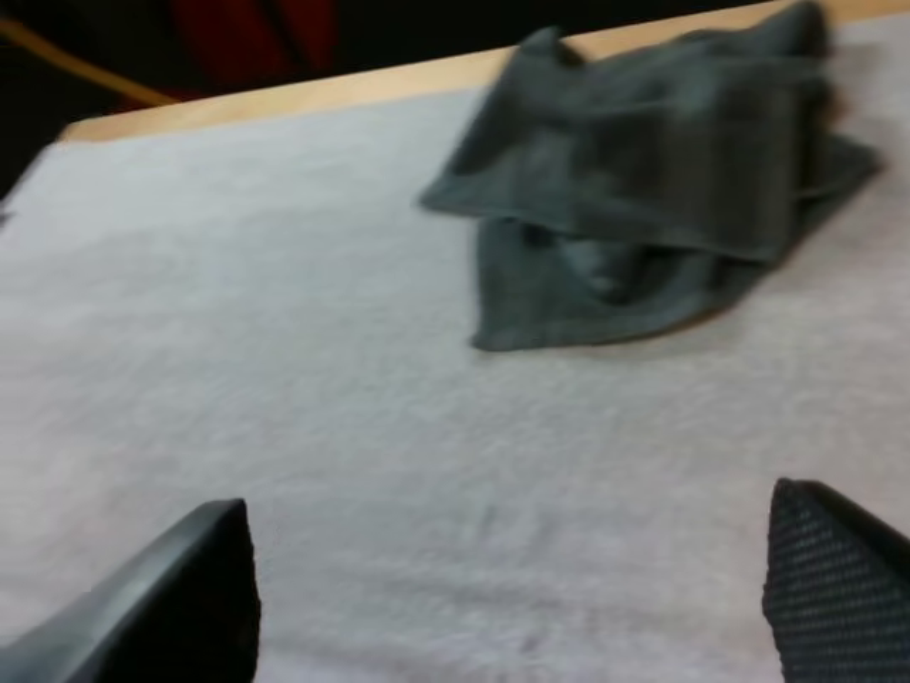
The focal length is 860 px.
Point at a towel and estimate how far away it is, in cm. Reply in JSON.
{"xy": [636, 184], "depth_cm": 51.6}
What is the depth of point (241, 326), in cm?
62.6
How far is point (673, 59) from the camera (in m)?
0.56
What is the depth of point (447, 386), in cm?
51.9
